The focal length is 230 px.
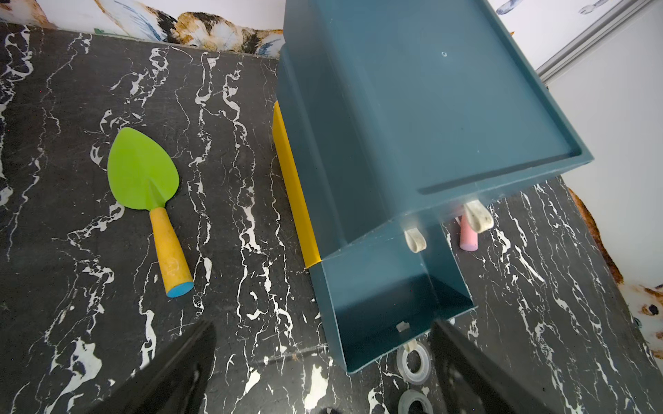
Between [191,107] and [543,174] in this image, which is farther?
[191,107]

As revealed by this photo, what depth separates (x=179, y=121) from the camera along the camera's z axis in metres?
0.334

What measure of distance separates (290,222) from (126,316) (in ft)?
0.657

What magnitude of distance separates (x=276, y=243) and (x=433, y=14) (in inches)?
10.90

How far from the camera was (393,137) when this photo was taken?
5.15 inches

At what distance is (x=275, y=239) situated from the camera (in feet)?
1.029

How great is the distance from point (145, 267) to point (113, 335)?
66 millimetres

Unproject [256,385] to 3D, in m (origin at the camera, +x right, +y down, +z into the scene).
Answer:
(-0.074, 0.188, 0.255)

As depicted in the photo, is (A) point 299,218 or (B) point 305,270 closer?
(A) point 299,218

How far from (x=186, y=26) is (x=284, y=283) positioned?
41.8 cm

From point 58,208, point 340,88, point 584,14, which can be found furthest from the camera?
point 584,14

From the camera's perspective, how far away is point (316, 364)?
0.277m

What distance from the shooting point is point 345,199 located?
0.535 ft

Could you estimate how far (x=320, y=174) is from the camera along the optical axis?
7.81 inches

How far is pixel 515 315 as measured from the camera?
37.6 cm

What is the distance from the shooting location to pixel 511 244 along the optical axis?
42.6cm

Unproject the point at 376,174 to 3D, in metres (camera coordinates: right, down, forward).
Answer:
(0.028, -0.014, 0.125)
